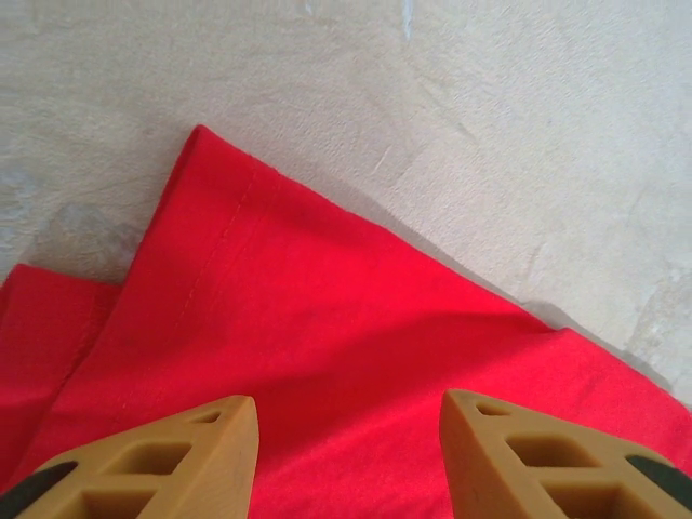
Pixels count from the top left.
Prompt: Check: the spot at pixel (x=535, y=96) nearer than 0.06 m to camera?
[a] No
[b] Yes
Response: a

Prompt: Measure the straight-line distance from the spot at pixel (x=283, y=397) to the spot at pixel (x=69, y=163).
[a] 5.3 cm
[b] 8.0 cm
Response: b

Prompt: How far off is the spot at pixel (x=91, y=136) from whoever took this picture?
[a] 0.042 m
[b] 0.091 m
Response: b

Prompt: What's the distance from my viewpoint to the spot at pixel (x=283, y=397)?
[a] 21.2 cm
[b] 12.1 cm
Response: b

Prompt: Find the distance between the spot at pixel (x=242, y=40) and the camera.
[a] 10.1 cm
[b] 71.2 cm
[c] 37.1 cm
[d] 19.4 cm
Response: a

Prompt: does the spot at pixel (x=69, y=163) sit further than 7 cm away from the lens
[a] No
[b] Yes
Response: b

